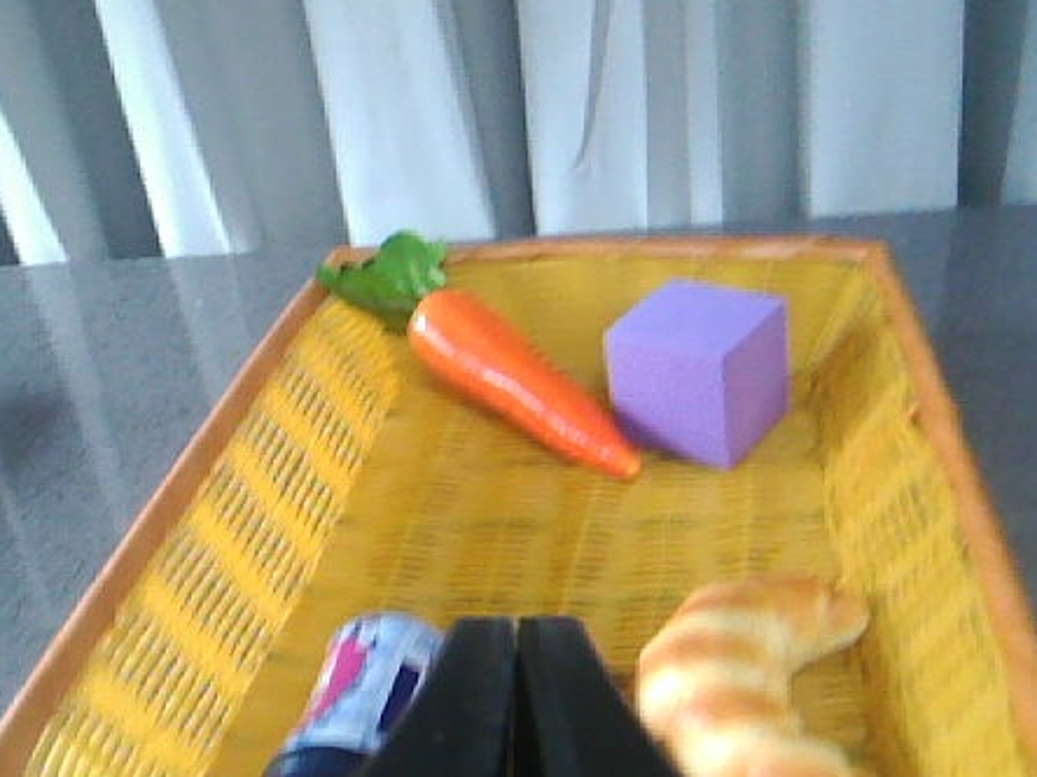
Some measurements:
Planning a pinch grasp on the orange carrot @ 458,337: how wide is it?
~3.2cm

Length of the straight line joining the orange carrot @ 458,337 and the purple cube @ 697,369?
~11.9cm

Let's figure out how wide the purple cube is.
~8.3cm

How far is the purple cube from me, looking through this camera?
~48.8cm

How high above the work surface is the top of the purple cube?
~7.1cm

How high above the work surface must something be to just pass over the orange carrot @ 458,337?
~6.7cm

